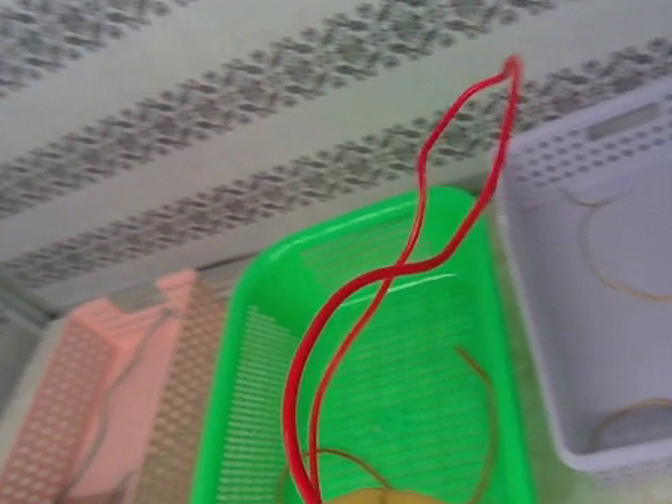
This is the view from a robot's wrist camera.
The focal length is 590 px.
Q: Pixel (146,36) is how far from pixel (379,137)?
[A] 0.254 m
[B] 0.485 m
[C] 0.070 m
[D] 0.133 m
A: A
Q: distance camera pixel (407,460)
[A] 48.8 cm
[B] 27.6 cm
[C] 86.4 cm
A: A
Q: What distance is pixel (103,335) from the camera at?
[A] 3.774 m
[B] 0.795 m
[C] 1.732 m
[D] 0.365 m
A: B
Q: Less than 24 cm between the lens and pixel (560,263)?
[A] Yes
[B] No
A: B
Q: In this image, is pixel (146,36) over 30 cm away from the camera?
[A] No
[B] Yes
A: B
